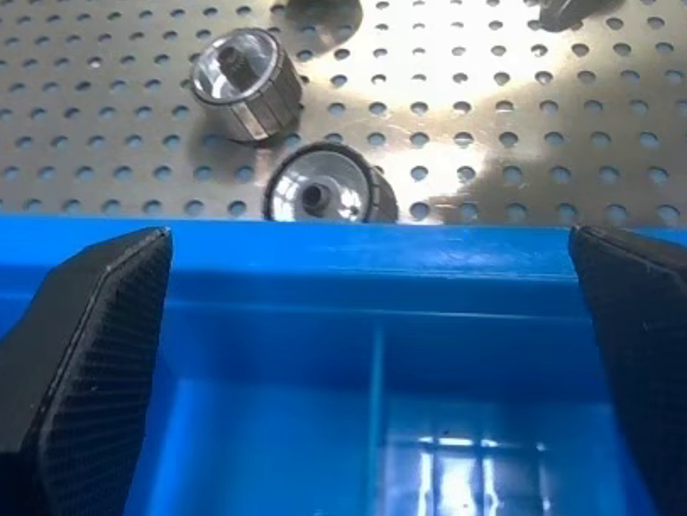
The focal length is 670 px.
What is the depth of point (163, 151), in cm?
25.0
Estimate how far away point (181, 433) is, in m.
0.172
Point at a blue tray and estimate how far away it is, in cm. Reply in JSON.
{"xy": [445, 476], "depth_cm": 15.8}
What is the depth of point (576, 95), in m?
0.240
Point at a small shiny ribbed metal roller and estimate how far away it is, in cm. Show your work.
Location: (246, 83)
Edge pixels: (216, 39), (279, 131)
Size in the image = sqrt((279 - 216)^2 + (131 - 39)^2) = 112 px
Physical size: about 4.2 cm
Depth = focal length * physical size / size in the image = 670 * 4.2 / 112 = 25.1 cm
